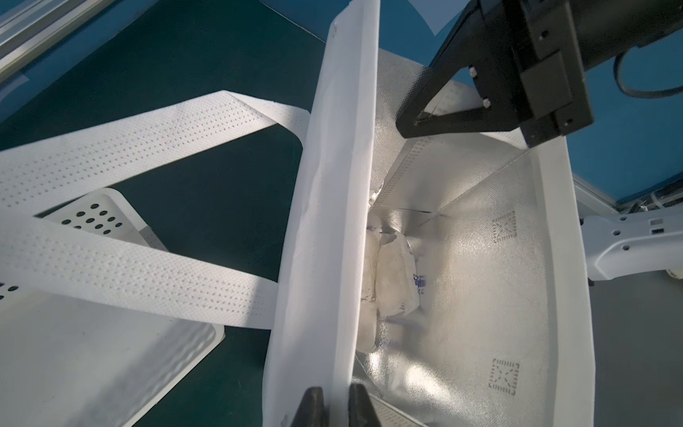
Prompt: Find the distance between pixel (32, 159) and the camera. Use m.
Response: That's 0.102 m.

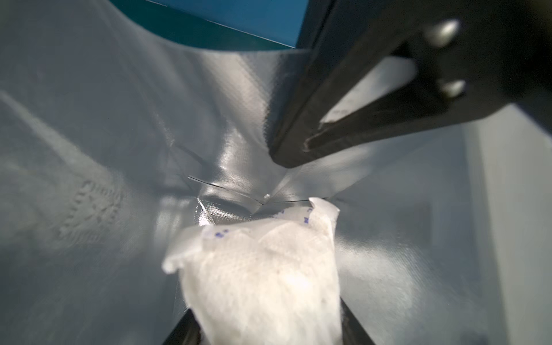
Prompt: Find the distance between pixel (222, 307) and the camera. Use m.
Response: That's 0.064 m.

